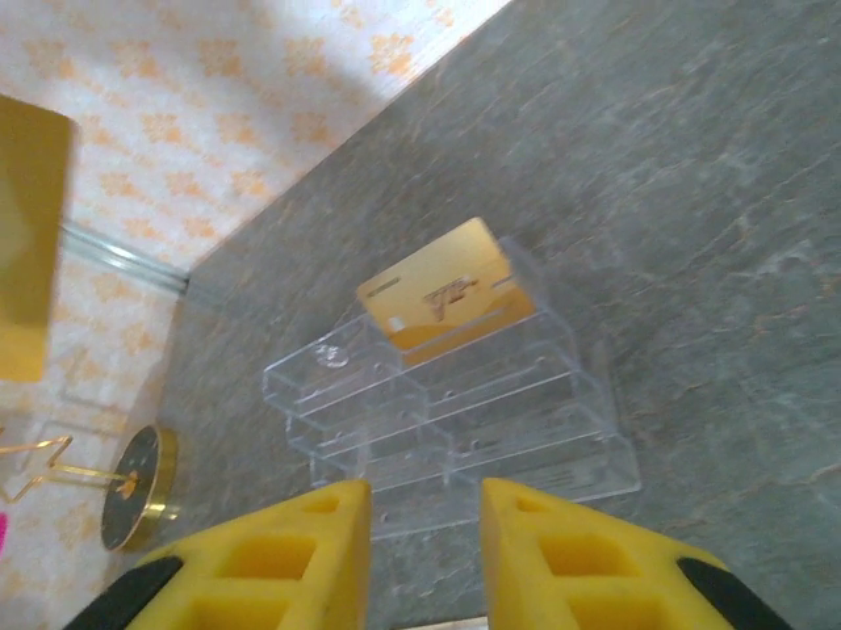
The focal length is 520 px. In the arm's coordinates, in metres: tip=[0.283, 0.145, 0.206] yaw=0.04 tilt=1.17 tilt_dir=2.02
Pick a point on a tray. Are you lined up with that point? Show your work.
Tray: pixel (447, 407)
Spot straight below the gripper: (743, 569)
Offset right in the image ≈ -0.119 m
Offset up in the image ≈ 0.091 m
Image right, in the arm's axes = (cos(yaw), sin(yaw)) = (cos(0.04), sin(0.04)) = (0.999, 0.040)
Image up, in the arm's axes = (-sin(yaw), cos(yaw)) = (-0.040, 0.999)
Move = offset right × image right + offset up × image up = -0.119 × (0.999, 0.040) + 0.091 × (-0.040, 0.999) = (-0.123, 0.086) m
New position = tip + move = (0.283, 0.145) + (-0.123, 0.086) = (0.160, 0.231) m
Length of the move = √((-0.123)² + 0.086²) = 0.150 m
Lined up (within 0.02 m)? 0.150 ≥ 0.02, so no
